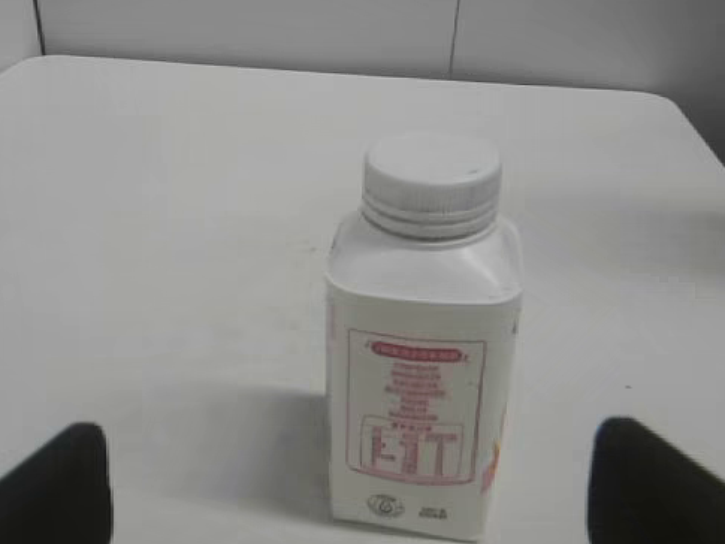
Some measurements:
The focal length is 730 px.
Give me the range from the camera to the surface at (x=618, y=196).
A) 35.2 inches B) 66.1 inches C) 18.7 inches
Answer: C
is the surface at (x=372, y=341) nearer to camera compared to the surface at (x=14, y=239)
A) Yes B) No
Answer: A
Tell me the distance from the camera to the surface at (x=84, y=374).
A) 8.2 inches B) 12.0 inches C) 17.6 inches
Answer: B
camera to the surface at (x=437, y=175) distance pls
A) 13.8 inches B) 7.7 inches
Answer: B
